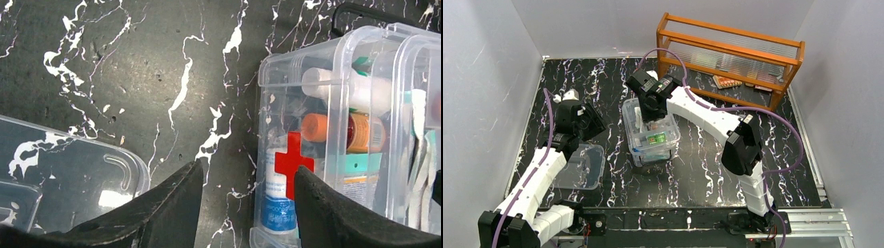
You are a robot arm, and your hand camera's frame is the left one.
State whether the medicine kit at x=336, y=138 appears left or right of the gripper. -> Right.
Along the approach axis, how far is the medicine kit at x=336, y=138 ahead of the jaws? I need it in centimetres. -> Approximately 4.5 centimetres.
